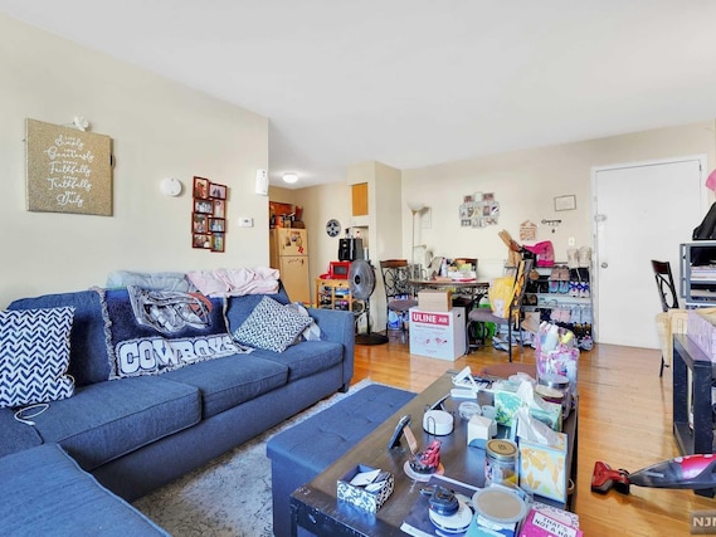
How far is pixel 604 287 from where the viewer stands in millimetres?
4169

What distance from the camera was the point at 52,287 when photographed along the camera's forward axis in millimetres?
1983

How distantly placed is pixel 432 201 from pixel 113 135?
13.0ft

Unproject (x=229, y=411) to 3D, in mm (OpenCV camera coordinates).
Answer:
(-667, 742, 1799)

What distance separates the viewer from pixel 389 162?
5.02 meters

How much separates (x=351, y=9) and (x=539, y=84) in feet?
5.67

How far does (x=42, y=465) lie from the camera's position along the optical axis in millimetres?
999

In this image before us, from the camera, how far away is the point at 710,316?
6.04 ft

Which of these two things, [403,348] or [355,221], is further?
[355,221]

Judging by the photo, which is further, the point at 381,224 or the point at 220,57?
the point at 381,224

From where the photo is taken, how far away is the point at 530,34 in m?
2.16

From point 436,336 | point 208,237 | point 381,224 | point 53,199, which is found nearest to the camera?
point 53,199

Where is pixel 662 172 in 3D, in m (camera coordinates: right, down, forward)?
(3.24, -1.02, 3.87)

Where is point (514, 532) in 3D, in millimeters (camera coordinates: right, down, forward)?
(307, 523, 707)

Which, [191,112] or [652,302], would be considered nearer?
[191,112]

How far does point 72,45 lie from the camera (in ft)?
6.79

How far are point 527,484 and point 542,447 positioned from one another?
108 millimetres

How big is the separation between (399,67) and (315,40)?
0.65 meters

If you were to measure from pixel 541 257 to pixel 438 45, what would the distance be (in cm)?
294

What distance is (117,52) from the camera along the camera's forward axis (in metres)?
2.20

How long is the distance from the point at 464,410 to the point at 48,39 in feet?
9.64

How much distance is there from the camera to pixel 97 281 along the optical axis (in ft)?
7.14

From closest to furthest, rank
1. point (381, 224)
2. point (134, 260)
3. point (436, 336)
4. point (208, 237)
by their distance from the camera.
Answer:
point (134, 260) → point (208, 237) → point (436, 336) → point (381, 224)
